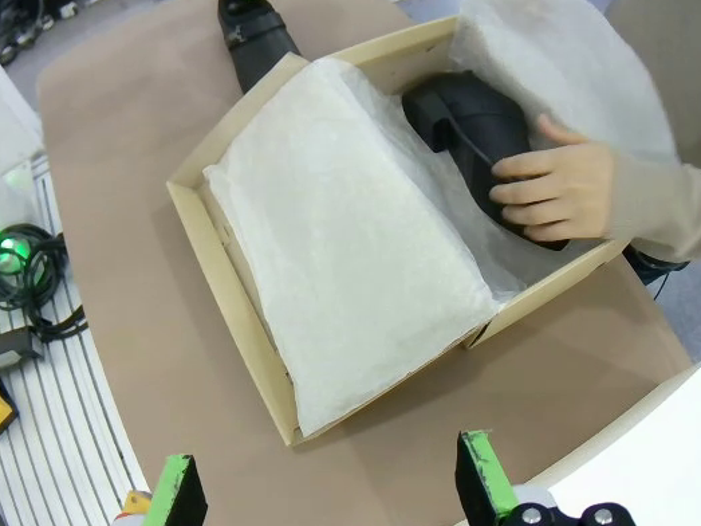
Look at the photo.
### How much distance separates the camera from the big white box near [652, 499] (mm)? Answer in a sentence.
The big white box near [652, 499] appears at a camera distance of 298 millimeters.

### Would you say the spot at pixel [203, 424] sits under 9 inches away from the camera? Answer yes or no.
No.

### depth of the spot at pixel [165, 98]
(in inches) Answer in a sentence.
Measured from the camera, the spot at pixel [165, 98] is 27.4 inches away.

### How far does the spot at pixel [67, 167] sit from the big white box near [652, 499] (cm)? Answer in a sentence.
The spot at pixel [67, 167] lies at a distance from the big white box near [652, 499] of about 85.1 centimeters.

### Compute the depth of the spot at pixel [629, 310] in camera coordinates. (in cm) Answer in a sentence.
The estimated depth of the spot at pixel [629, 310] from the camera is 44.0 centimeters.

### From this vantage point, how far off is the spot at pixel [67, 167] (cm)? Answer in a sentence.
The camera is separated from the spot at pixel [67, 167] by 67.8 centimeters.

